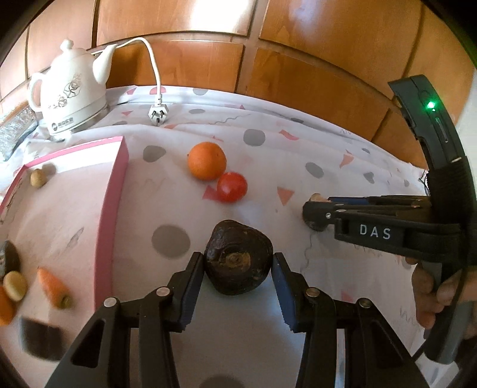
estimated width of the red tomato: 1.1 in.
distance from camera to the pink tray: 4.6 in.
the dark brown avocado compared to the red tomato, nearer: The dark brown avocado.
